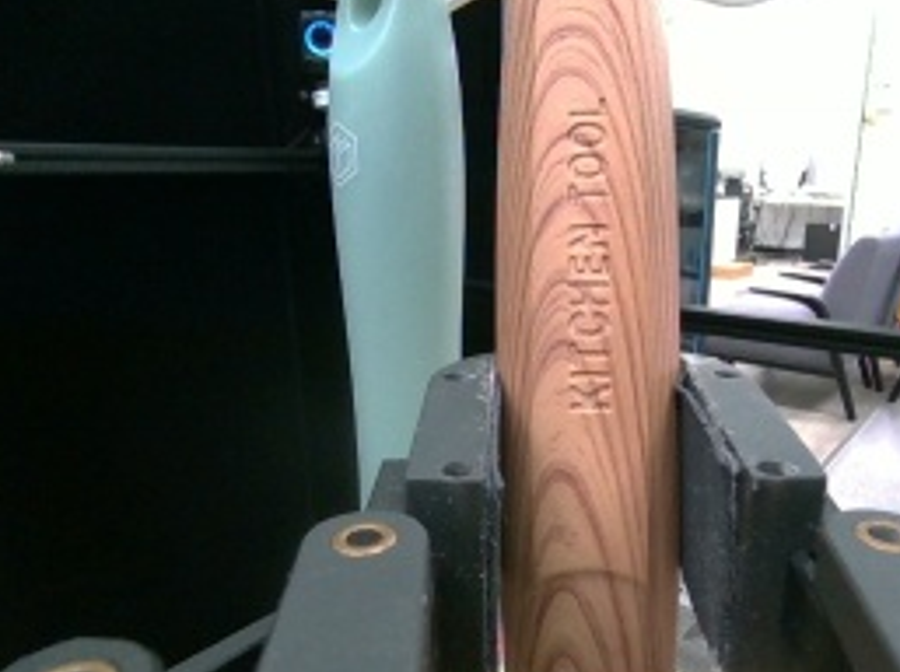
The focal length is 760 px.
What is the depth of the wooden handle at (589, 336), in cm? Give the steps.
Physical size ≈ 2.3 cm
Endpoints: (499, 336), (677, 336)
Apparent size = 677 - 499 = 178 px
Depth = focal length × physical size / apparent size = 760 × 2.3 / 178 = 9.8 cm
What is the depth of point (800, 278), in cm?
364.5
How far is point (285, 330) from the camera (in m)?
1.315
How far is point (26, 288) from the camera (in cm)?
98.6
